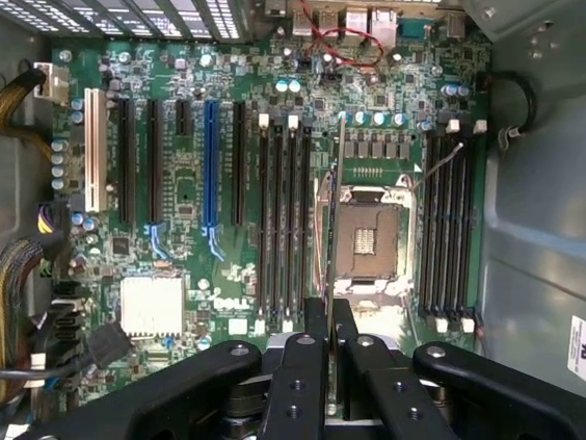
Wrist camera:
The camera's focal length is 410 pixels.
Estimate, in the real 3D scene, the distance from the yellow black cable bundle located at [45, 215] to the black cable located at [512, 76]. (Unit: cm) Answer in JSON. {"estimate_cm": 32.4}
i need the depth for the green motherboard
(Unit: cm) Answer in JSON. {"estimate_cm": 29.5}
